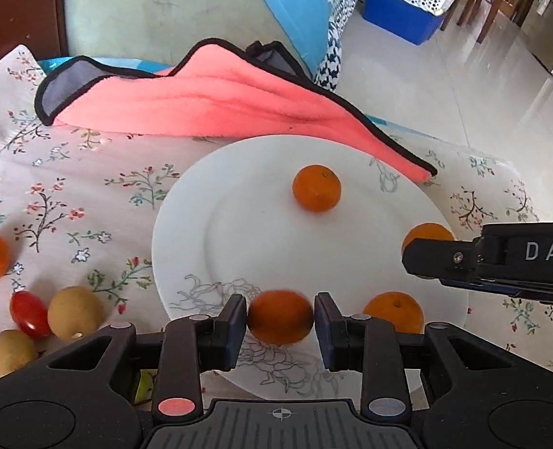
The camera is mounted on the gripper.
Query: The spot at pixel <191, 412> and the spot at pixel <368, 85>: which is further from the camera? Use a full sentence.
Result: Between the spot at pixel <191, 412> and the spot at pixel <368, 85>, the object deeper in the scene is the spot at pixel <368, 85>.
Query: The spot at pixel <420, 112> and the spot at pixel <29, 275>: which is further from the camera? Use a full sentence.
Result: Between the spot at pixel <420, 112> and the spot at pixel <29, 275>, the object deeper in the scene is the spot at pixel <420, 112>.
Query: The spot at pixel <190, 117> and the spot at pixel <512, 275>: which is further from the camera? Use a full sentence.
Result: Between the spot at pixel <190, 117> and the spot at pixel <512, 275>, the object deeper in the scene is the spot at pixel <190, 117>.
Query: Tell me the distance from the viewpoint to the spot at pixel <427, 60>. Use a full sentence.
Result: The spot at pixel <427, 60> has a depth from the camera of 1364 millimeters.
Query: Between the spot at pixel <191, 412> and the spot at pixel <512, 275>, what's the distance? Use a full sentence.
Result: The spot at pixel <512, 275> lies at a distance from the spot at pixel <191, 412> of about 96 millimeters.
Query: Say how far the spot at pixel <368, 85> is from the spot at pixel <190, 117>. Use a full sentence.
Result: The spot at pixel <368, 85> and the spot at pixel <190, 117> sit about 959 millimeters from each other.
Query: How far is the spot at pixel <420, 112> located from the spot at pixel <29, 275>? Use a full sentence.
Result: The distance of the spot at pixel <420, 112> from the spot at pixel <29, 275> is about 1116 millimeters.
